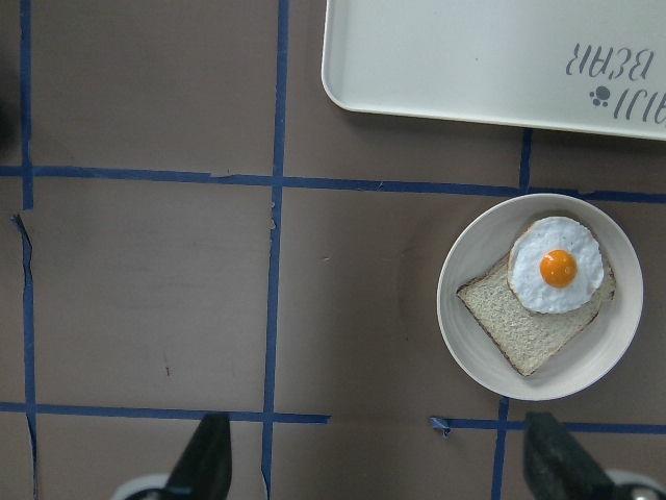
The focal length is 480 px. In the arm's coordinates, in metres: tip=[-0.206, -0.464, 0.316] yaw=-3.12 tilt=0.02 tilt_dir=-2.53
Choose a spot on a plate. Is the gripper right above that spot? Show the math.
Plate: at (464, 344)
Going straight down, the gripper lands at: (343, 278)
Offset right in the image: about 0.118 m
Offset up in the image: about -0.065 m
Image right, in the arm's axes = (cos(yaw), sin(yaw)) = (cos(-3.12), sin(-3.12)) = (-1.000, -0.022)
Image up, in the arm's axes = (-sin(yaw), cos(yaw)) = (0.022, -1.000)
Move = offset right * image right + offset up * image up = 0.118 * (-1.000, -0.022) + (-0.065) * (0.022, -1.000) = (-0.119, 0.062) m
New position = tip + move = (-0.206, -0.464) + (-0.119, 0.062) = (-0.325, -0.402) m
Length of the move = sqrt((-0.119)^2 + 0.062^2) = 0.134 m
Lined up (within 0.02 m)? 0.134 >= 0.02, so no
